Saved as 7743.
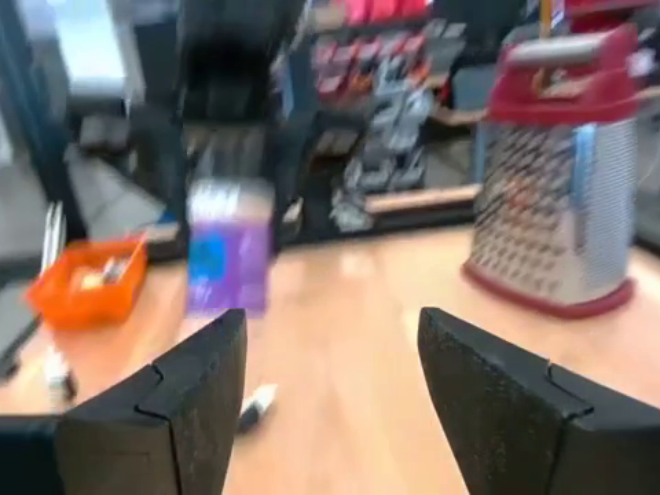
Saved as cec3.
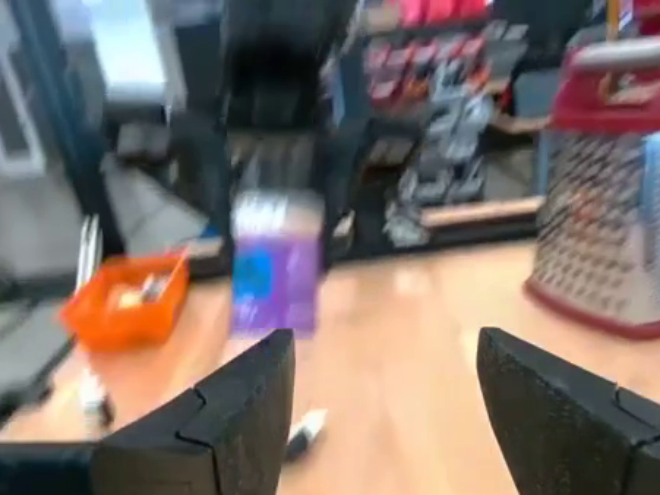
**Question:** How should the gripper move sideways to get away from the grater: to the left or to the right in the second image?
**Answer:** left

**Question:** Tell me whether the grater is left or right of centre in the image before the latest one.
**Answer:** right

